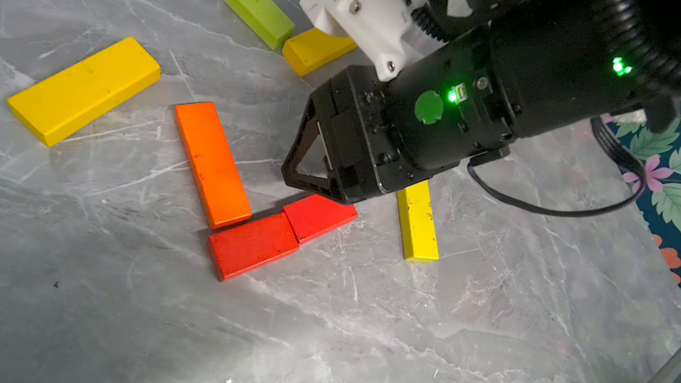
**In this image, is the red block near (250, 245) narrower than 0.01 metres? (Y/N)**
N

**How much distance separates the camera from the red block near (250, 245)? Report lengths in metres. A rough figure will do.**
0.24 metres

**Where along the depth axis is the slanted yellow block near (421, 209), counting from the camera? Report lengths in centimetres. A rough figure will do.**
32 centimetres

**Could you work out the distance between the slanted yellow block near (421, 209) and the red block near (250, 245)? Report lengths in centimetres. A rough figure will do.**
17 centimetres

